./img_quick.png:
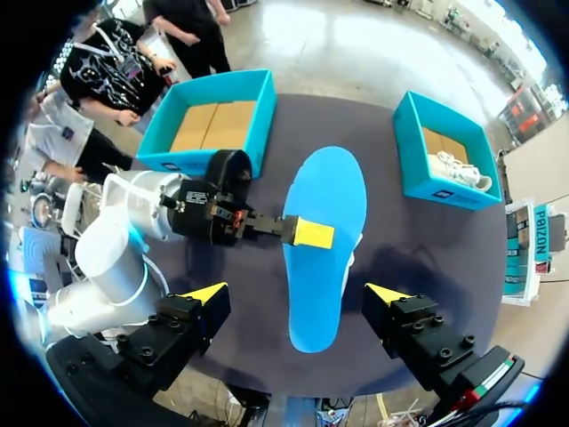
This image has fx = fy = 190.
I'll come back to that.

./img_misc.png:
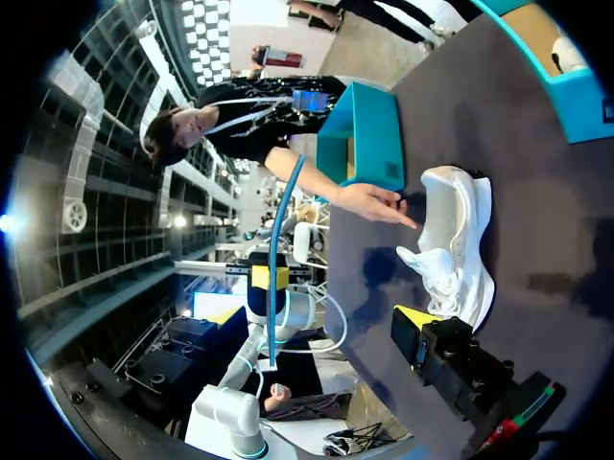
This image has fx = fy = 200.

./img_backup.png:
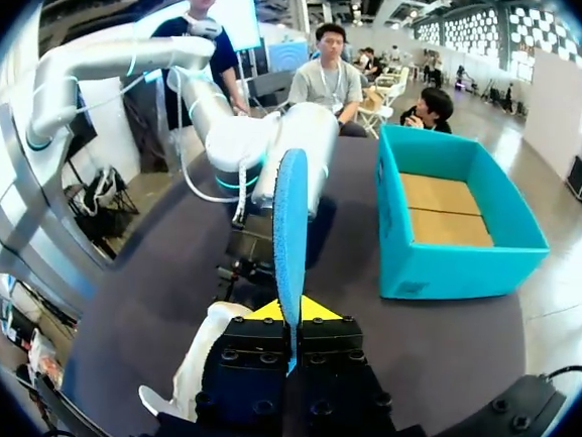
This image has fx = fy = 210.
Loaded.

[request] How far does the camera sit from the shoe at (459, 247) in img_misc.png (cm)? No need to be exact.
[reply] Approximately 21 centimeters.
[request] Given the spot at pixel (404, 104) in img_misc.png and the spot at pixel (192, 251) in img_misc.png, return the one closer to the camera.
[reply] The spot at pixel (404, 104) in img_misc.png, by the look of it.
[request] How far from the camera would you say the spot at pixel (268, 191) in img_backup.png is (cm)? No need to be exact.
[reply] The camera is 27 centimeters from the spot at pixel (268, 191) in img_backup.png.
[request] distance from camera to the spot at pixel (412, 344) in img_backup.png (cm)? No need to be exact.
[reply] It's roughly 24 centimeters from the lens.
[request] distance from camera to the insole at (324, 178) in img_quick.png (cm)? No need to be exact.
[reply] It's roughly 20 centimeters from the lens.
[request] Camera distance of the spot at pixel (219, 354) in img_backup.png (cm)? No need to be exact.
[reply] Approximately 7 centimeters.
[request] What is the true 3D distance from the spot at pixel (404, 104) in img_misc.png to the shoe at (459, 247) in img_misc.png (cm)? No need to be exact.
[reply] Roughly 44 centimeters in a straight line.
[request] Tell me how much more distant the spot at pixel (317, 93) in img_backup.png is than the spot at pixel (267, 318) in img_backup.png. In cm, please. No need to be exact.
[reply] The gap is 119 centimeters.
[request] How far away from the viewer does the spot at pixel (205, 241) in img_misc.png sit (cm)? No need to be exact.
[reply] It's roughly 686 centimeters from the lens.
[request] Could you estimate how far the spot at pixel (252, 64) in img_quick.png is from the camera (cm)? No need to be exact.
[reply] Maybe 164 centimeters.
